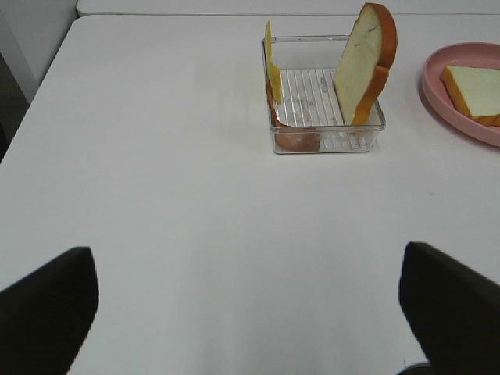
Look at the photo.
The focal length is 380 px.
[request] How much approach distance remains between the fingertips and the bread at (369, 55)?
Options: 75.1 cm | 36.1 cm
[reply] 36.1 cm
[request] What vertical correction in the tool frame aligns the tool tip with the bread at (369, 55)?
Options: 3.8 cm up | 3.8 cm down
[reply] 3.8 cm up
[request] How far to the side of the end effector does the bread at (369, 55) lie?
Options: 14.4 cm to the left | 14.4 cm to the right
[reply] 14.4 cm to the right
